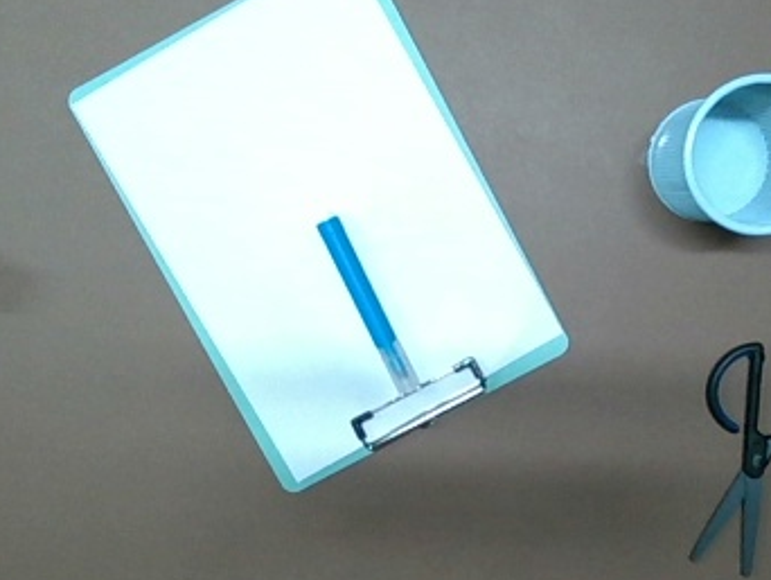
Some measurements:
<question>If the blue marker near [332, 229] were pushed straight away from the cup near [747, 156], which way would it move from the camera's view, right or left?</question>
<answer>left</answer>
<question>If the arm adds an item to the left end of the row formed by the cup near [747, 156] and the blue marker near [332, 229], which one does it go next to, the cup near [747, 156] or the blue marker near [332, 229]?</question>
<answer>the blue marker</answer>
